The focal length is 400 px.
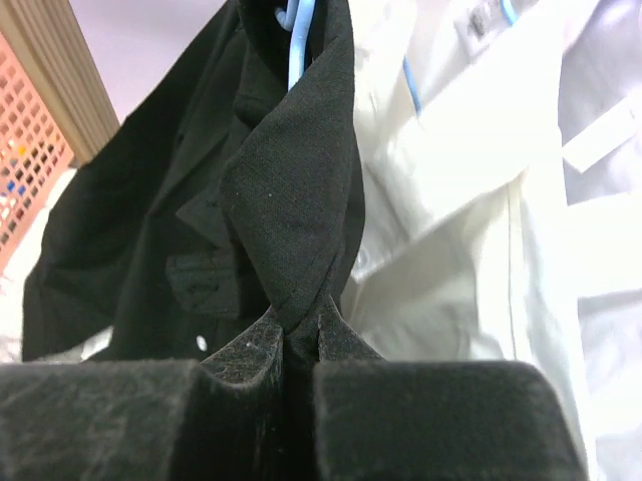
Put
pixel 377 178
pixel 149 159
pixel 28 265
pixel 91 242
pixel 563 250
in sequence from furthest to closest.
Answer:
pixel 28 265 > pixel 91 242 > pixel 149 159 > pixel 377 178 > pixel 563 250

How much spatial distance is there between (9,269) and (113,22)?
37.4 cm

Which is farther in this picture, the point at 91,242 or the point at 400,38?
the point at 91,242

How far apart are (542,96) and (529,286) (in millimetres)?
75

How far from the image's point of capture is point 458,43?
0.23 m

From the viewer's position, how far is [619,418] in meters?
0.20

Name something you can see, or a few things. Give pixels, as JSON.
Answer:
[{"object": "light-blue hanger", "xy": [296, 34]}]

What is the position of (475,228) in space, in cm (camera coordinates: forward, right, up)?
(18.6, 7.2, 0.6)

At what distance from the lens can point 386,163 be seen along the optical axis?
176 mm

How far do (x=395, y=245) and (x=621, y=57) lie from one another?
6.29 inches

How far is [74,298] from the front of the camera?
44.0cm

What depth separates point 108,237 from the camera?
38.1 cm

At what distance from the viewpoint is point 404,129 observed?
0.17 m

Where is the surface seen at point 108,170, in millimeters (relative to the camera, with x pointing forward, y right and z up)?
(335, -183, 61)

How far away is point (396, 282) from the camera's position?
263 millimetres

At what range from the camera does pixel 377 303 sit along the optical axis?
28.0 cm

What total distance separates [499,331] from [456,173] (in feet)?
0.24

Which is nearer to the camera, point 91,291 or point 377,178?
point 377,178
